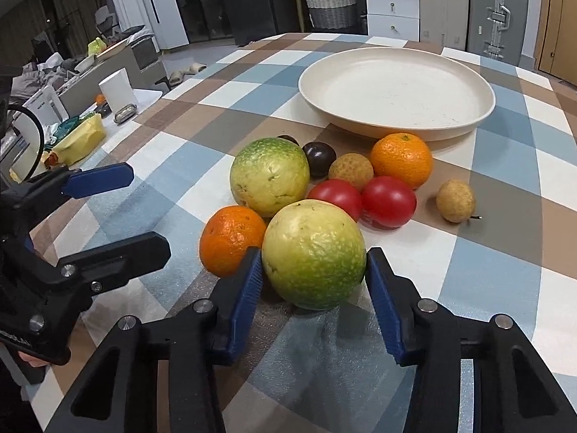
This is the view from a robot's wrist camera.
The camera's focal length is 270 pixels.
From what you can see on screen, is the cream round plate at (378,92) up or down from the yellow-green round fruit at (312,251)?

up

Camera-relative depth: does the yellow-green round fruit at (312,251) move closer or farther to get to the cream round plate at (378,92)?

farther

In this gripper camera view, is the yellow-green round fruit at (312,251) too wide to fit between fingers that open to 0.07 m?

no

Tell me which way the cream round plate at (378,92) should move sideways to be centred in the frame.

left

